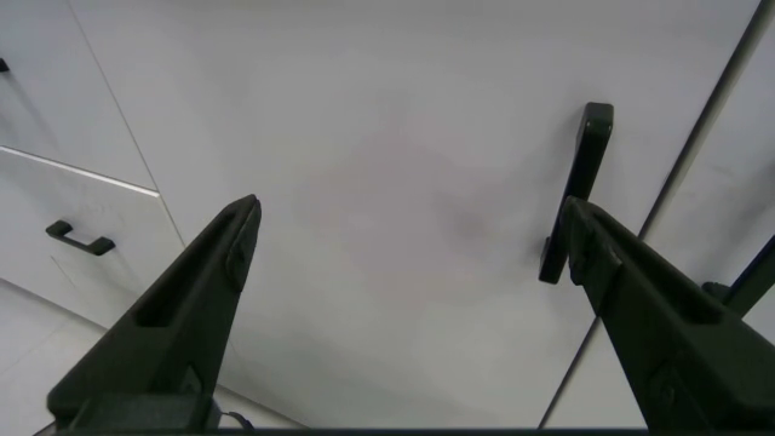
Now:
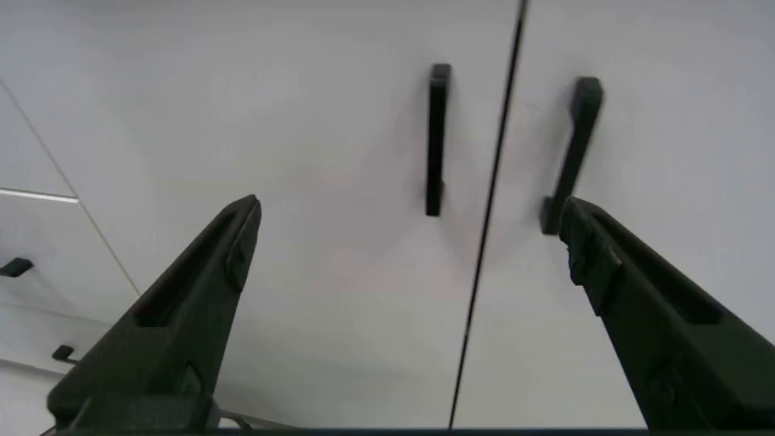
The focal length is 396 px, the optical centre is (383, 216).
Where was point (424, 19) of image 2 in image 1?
[591, 49]
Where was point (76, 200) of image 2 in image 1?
[157, 194]
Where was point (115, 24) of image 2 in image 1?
[218, 27]
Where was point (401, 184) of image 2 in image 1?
[514, 234]
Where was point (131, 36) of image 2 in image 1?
[233, 41]
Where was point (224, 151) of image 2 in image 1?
[313, 170]
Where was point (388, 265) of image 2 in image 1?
[477, 314]
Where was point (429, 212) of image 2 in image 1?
[547, 273]
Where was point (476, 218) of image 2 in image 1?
hidden
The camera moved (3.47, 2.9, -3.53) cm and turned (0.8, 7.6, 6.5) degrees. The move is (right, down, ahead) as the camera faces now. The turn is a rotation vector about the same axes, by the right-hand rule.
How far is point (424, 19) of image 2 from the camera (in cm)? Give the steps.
Match in image 1: (591, 49)
Lens distortion: small
Corrected for the turn = (591, 49) rotated by (-0.8, -7.6, -6.5) degrees = (509, 46)
Parallax in x = 509 - 424 = 85 px
Pixels from centre = 509 - 383 = 126 px
Depth = (focal length * move right - pixels from centre * move ahead) / parallax = (396 * 3.47 - 126 * (-3.53)) / 85 = (1374.12 - (-444.78)) / 85 = 1818.9 / 85 = 21.4 cm
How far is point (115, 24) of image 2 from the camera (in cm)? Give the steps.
Match in image 1: (218, 27)
Lens distortion: small
Corrected for the turn = (218, 27) rotated by (-0.8, -7.6, -6.5) degrees = (132, 45)
Parallax in y = 45 - 24 = 21 px
Pixels from centre = 45 - 216 = -171 px
Depth = (focal length * move down - pixels from centre * move ahead) / parallax = (396 * 2.9 - (-171) * (-3.53)) / 21 = (1148.4 - 603.63) / 21 = 544.77 / 21 = 25.9 cm
